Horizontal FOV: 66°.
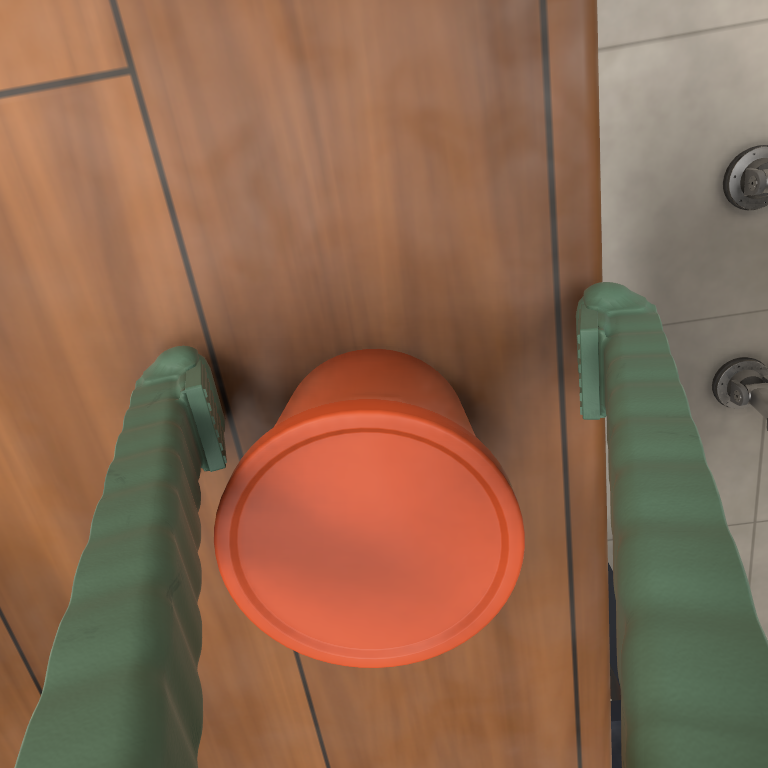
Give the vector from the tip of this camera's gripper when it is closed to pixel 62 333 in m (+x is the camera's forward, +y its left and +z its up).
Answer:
(0.002, 0.134, 0.012)

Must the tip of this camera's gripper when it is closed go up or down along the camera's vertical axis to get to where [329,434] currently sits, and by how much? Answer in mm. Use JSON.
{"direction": "down", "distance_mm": 23}

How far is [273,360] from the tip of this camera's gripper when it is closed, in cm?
4.9

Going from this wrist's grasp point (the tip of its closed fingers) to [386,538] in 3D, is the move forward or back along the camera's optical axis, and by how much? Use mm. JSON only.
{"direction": "back", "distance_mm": 57}

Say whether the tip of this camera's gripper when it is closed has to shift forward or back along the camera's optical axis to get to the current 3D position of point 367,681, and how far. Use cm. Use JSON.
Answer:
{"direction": "forward", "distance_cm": 7.2}

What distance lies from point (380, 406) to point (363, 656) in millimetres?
89

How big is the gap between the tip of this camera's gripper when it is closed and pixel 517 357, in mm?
51

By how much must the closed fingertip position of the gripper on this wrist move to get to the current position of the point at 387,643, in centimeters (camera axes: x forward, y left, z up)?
(-4.1, 0.3, -9.4)

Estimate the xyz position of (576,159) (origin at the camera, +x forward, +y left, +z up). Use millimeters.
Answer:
(210, -69, 81)

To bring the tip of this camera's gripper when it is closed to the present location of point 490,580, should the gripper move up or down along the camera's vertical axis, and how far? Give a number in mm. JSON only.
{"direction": "down", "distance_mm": 70}

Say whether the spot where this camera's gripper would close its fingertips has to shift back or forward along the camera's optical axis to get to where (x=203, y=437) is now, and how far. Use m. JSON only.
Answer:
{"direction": "back", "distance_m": 0.033}

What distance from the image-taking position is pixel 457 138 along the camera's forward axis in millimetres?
208

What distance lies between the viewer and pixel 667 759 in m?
0.062

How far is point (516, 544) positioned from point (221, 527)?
8.8cm

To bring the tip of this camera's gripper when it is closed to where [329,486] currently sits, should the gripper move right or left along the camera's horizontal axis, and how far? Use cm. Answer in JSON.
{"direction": "left", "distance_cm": 2.0}

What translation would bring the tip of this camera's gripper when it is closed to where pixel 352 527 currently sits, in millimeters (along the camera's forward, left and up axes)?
(-58, 13, -52)

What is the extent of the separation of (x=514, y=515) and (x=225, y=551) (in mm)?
87

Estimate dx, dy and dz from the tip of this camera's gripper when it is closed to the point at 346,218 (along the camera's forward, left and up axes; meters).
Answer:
(-0.015, 0.018, 0.053)

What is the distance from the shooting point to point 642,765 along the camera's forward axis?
0.063 meters

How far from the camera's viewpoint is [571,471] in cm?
25.8
